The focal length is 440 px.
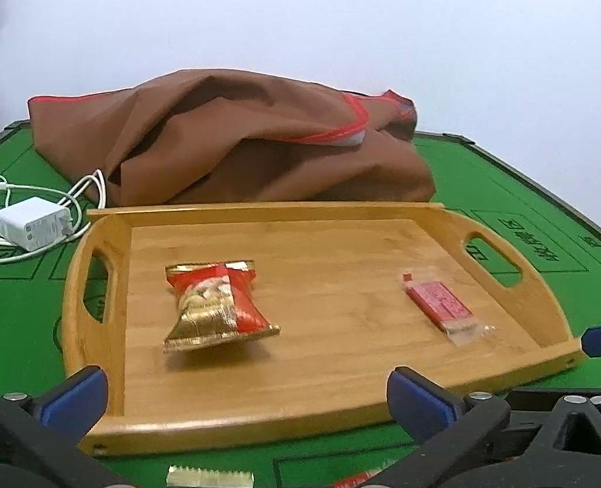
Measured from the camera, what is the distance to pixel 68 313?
22.5 cm

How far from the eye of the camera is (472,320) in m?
0.31

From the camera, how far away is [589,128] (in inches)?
41.82

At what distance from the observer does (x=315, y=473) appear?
0.663ft

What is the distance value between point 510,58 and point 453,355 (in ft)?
3.05

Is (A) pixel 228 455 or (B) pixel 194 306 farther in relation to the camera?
(B) pixel 194 306

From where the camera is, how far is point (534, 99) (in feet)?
3.23

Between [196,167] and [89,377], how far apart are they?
11.46 inches

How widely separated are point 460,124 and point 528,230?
0.51 m

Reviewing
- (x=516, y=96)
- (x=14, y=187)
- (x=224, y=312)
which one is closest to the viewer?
(x=224, y=312)

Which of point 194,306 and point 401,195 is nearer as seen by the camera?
point 194,306

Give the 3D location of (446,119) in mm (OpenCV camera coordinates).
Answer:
(349, -294, 963)

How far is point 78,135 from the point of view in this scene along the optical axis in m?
0.50

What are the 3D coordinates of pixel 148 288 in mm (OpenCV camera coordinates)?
(-112, 32, 308)

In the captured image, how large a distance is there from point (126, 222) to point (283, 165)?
16.4 cm

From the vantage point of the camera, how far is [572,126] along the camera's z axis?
3.429 ft

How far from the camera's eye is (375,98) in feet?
2.02

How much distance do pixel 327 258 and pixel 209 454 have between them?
21.1 cm

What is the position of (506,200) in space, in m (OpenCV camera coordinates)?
(0.330, -0.071, 0.640)

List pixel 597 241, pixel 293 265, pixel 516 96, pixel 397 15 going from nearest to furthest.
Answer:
pixel 293 265 < pixel 597 241 < pixel 397 15 < pixel 516 96

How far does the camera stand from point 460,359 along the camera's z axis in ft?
0.92

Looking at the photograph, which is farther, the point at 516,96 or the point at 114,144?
the point at 516,96

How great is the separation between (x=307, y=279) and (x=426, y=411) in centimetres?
23.6
